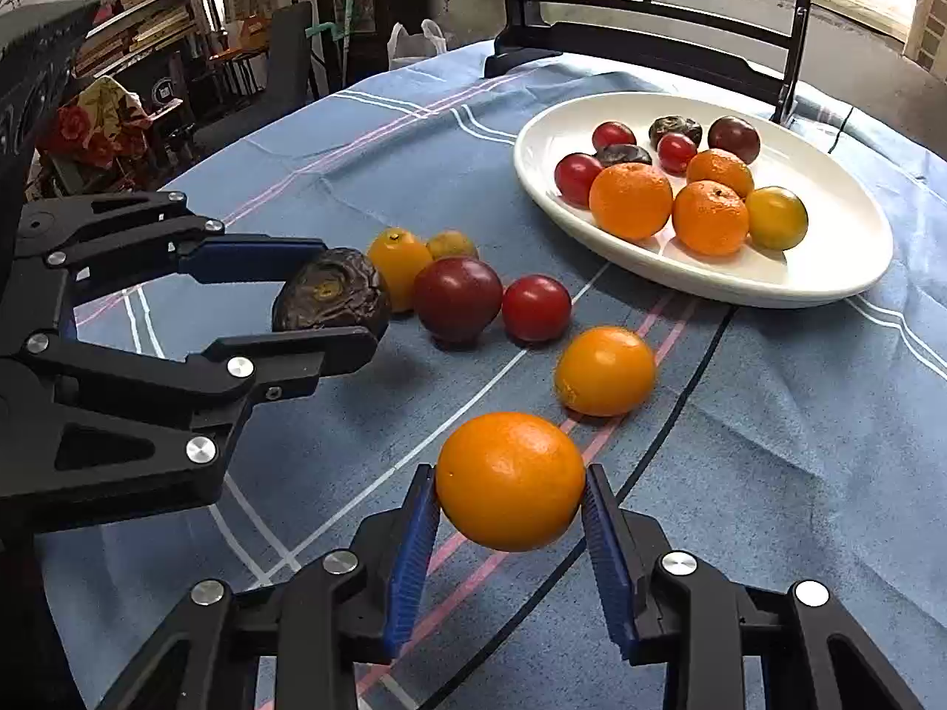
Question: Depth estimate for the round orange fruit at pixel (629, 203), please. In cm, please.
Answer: The camera is 21.7 cm from the round orange fruit at pixel (629, 203).

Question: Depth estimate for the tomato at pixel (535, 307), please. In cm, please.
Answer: The camera is 19.3 cm from the tomato at pixel (535, 307).

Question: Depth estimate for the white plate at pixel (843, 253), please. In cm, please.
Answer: The camera is 22.3 cm from the white plate at pixel (843, 253).

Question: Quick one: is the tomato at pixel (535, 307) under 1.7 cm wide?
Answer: No.

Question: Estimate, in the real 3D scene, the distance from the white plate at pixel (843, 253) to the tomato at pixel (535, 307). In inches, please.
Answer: approx 8.0 in

